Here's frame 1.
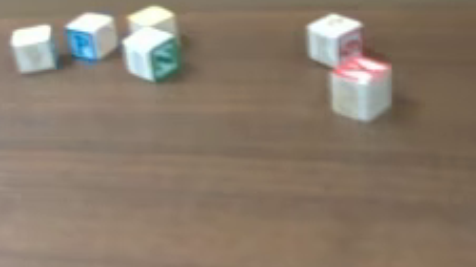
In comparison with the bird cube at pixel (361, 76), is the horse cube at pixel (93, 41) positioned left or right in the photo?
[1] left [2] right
[1] left
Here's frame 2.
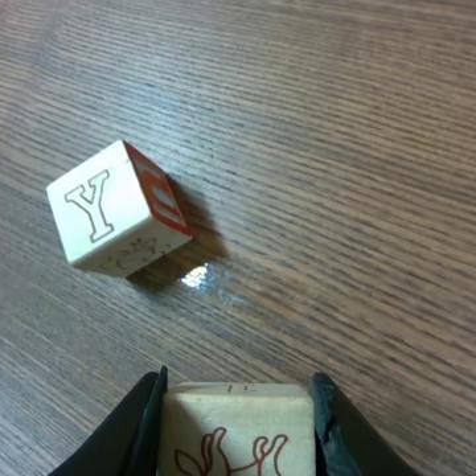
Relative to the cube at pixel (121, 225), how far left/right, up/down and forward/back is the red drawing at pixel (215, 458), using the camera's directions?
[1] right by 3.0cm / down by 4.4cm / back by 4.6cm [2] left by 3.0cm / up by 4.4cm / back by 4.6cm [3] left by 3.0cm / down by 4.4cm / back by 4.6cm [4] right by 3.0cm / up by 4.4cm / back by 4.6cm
[1] right by 3.0cm / down by 4.4cm / back by 4.6cm
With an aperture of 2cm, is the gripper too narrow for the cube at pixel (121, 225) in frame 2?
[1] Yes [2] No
[1] Yes
